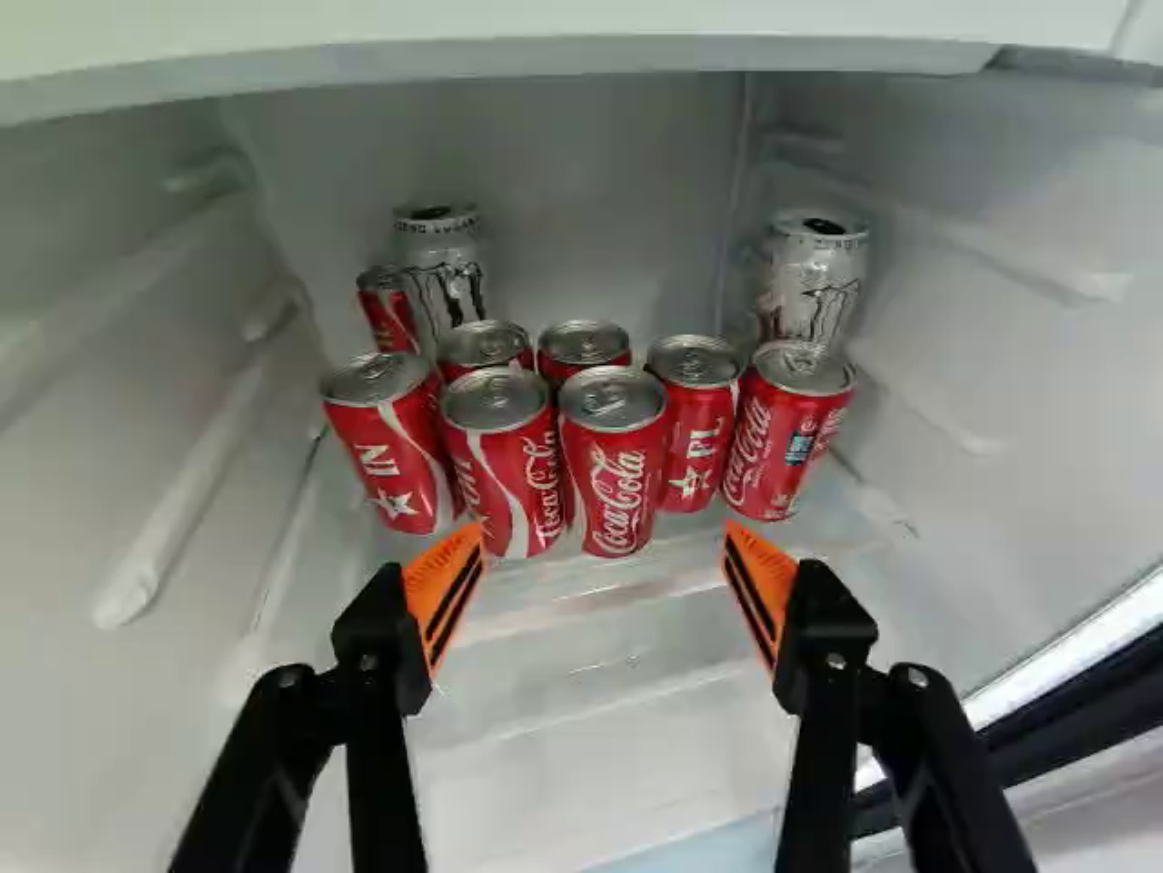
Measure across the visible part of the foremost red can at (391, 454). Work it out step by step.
Actual size ≈ 10.6 cm
Endpoints: (374, 353), (405, 532)
Size in pixels = sqrt((405 - 374)^2 + (532 - 353)^2) = 182 px
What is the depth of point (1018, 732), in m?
0.24
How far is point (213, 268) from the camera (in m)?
0.24
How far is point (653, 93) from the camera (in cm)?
32.3
